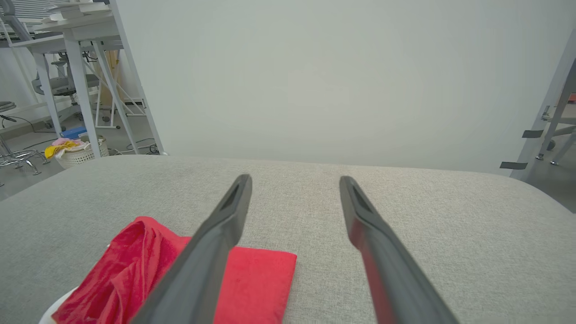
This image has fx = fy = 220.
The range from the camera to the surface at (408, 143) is 63.0 centimetres.
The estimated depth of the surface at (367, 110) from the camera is 61.6 centimetres.
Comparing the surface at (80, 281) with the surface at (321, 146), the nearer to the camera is the surface at (80, 281).
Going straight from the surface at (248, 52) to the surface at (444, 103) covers 54.3 centimetres.
